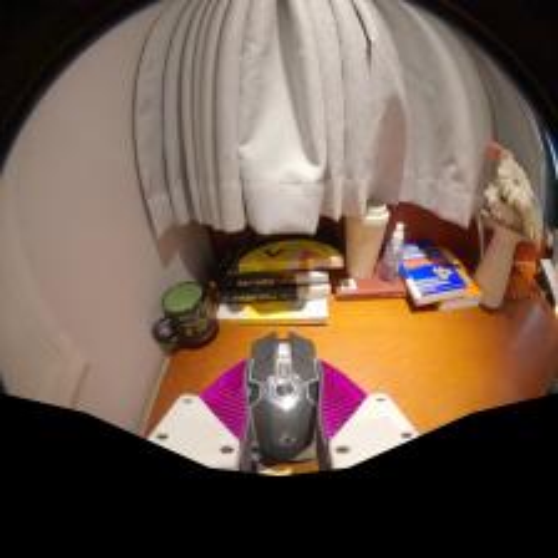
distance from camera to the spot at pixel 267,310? 41.6 centimeters
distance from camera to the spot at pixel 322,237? 48.2 centimeters
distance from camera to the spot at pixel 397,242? 37.9 centimeters
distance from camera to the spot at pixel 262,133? 24.2 centimeters
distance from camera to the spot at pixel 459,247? 50.0 centimeters
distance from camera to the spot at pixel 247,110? 22.2 centimeters
